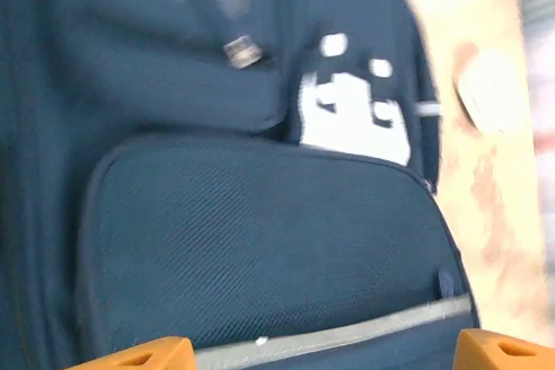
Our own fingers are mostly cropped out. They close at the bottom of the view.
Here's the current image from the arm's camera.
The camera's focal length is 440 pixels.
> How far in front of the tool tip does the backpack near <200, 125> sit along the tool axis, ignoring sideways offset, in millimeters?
About 135 millimeters.
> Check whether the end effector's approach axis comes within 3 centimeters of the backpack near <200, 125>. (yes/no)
No.
